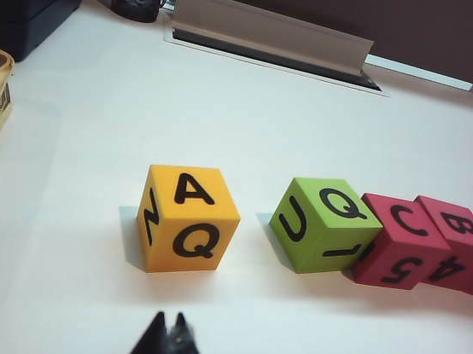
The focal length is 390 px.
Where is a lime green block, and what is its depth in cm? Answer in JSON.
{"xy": [322, 223], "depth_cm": 26.1}
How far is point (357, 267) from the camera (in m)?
0.30
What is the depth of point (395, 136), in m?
0.54
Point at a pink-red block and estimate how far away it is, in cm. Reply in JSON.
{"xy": [409, 248], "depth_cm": 27.4}
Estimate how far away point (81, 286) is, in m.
0.23
